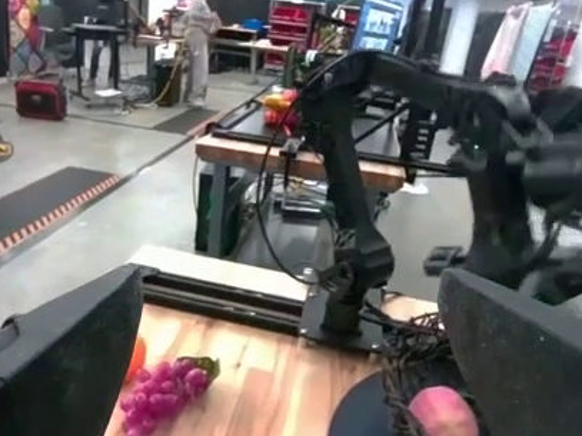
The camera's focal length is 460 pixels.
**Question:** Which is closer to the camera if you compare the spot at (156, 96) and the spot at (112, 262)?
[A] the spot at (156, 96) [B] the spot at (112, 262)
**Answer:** [B] the spot at (112, 262)

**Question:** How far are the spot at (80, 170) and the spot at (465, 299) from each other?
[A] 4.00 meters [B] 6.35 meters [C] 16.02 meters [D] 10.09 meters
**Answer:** [A] 4.00 meters

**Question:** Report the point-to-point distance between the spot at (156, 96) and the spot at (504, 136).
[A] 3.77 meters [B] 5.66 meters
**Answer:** [B] 5.66 meters

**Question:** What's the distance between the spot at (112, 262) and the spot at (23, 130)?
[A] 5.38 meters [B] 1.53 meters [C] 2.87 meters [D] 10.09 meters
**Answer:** [C] 2.87 meters

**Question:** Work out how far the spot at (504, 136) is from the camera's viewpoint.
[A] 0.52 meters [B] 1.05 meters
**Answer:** [A] 0.52 meters

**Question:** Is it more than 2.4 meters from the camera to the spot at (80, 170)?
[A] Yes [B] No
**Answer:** [A] Yes

